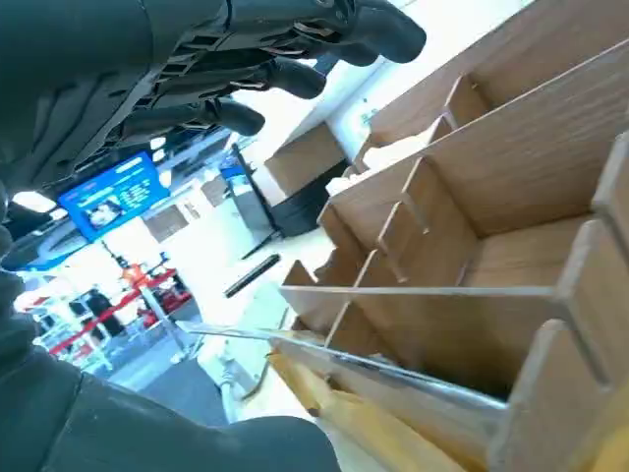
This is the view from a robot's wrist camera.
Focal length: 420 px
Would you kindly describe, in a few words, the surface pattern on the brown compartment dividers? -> A fine wood-grain pattern
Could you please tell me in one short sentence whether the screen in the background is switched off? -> No, the screen is lit up.
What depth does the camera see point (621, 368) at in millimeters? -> approx. 91 mm
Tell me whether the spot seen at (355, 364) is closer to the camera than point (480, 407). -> no
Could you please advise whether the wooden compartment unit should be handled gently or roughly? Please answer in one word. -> Gently
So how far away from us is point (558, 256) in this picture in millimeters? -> approx. 153 mm
